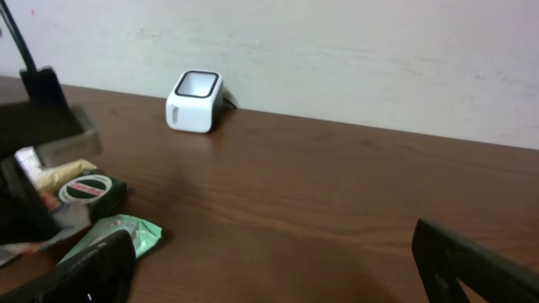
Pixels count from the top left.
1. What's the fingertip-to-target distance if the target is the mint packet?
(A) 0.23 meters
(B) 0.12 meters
A
